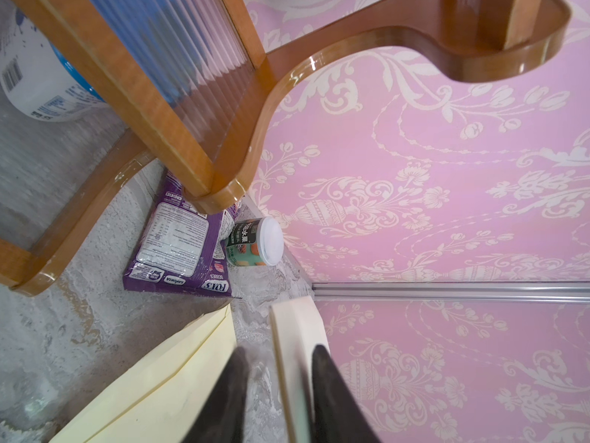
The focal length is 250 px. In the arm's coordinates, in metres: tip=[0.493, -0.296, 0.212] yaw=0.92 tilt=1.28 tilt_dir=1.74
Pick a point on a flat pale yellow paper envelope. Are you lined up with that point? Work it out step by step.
Flat pale yellow paper envelope: pixel (157, 398)
Going straight down, the gripper lands at: (20, 332)
Offset right in the image ~ 0.120 m
Offset up in the image ~ -0.068 m
Image right, in the arm's axes = (cos(yaw), sin(yaw)) = (cos(0.92), sin(0.92)) = (0.606, 0.796)
Image up, in the arm's axes = (-sin(yaw), cos(yaw)) = (-0.796, 0.606)
Move = offset right * image right + offset up * image up = 0.120 * (0.606, 0.796) + (-0.068) * (-0.796, 0.606) = (0.127, 0.054) m
Goal = tip + move = (0.493, -0.296) + (0.127, 0.054) = (0.620, -0.242) m
Length of the move = sqrt(0.127**2 + 0.054**2) = 0.138 m
Lined up (within 0.02 m)? 0.138 >= 0.02, so no
